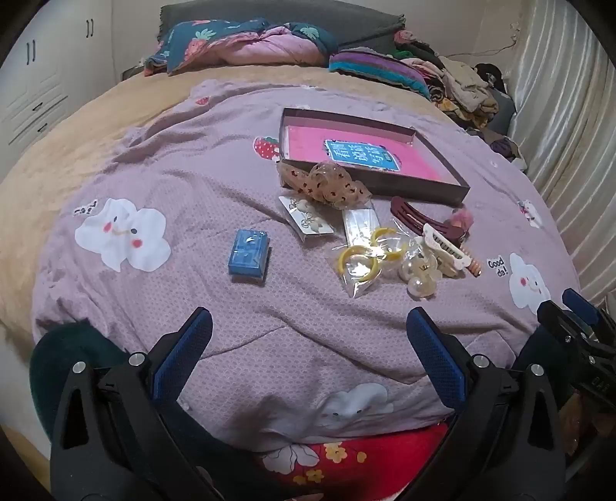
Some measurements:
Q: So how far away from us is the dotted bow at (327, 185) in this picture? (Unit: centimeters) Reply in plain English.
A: The depth of the dotted bow at (327, 185) is 23.3 cm.
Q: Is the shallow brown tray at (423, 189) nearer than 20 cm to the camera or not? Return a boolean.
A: False
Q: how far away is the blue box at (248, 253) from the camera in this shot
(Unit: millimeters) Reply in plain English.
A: In camera coordinates, the blue box at (248, 253) has a depth of 208 mm.
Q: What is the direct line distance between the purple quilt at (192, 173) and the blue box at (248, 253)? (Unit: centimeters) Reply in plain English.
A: Between the purple quilt at (192, 173) and the blue box at (248, 253), the distance is 16.0 cm.
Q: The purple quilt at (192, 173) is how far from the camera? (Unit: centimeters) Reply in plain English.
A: The purple quilt at (192, 173) is at a depth of 27.9 cm.
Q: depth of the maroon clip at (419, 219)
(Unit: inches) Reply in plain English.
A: The maroon clip at (419, 219) has a depth from the camera of 11.3 in.
